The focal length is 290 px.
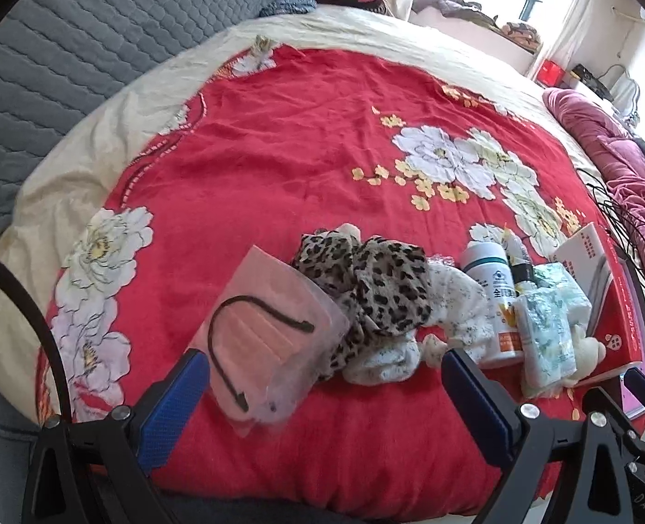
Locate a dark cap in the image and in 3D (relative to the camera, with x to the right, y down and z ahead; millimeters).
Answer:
[524,273], at (198, 10, 228)

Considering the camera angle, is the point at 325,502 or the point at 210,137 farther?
the point at 210,137

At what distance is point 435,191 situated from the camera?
0.316 meters

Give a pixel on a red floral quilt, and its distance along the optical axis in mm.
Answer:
(284,154), 297 mm

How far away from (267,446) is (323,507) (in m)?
0.076

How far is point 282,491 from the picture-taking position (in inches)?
5.83

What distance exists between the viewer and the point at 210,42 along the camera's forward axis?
0.540 metres

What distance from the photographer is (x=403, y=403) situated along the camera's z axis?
0.181 metres

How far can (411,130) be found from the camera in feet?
1.284

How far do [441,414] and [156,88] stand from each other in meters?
0.615

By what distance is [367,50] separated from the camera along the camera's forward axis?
61.3cm

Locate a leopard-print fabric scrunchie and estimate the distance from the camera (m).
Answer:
(372, 289), 0.146 m

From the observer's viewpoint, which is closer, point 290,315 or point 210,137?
point 290,315

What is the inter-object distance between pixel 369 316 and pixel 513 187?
1.254ft

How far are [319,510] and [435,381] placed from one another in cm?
13.8

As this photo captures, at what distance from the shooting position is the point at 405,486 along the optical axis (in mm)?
152

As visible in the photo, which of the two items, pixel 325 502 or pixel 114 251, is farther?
pixel 114 251

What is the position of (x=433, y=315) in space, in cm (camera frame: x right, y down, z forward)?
(6.7, 3.2, 16.1)

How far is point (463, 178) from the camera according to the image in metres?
0.345

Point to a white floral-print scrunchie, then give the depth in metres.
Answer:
(450, 312), 0.160 metres

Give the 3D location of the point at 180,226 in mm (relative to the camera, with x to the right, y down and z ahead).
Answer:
(-128, -33, 231)
